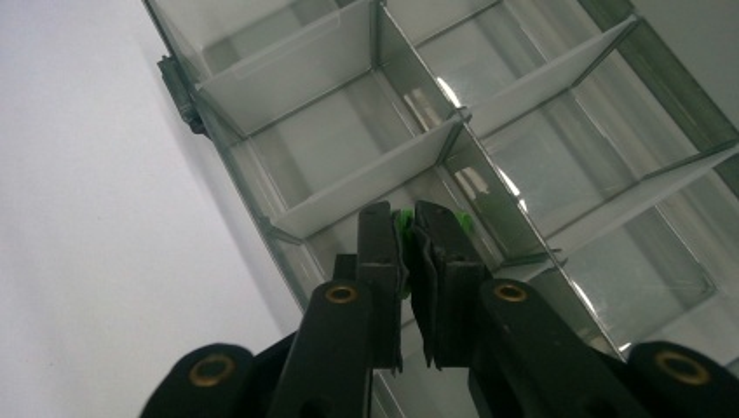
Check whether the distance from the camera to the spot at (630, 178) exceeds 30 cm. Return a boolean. false
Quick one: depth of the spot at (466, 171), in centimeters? The camera is 13 cm from the spot at (466, 171).
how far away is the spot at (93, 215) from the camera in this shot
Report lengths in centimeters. Depth: 15 cm.
